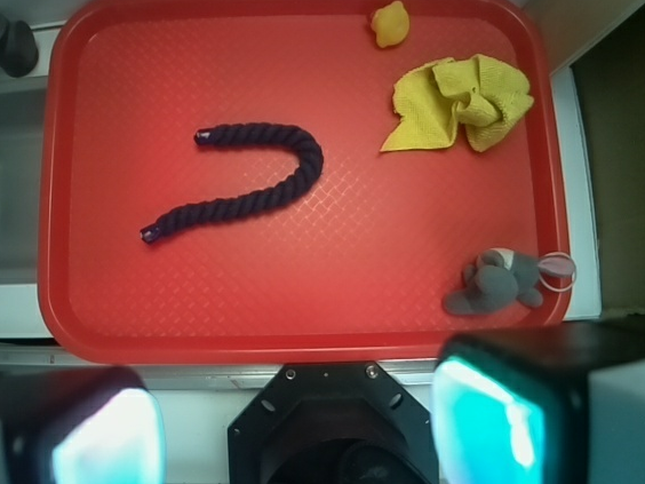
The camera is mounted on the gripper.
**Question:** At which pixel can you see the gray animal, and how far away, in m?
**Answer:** x=498, y=283, 0.256 metres

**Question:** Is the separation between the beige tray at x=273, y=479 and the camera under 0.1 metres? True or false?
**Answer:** No beige tray in this image.

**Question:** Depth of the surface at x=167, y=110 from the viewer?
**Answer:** 0.299 metres.

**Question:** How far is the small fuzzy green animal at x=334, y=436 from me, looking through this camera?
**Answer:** Small fuzzy green animal not found.

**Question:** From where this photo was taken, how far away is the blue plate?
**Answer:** Can't see any blue plate.

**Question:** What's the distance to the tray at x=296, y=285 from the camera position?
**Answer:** 0.292 metres.

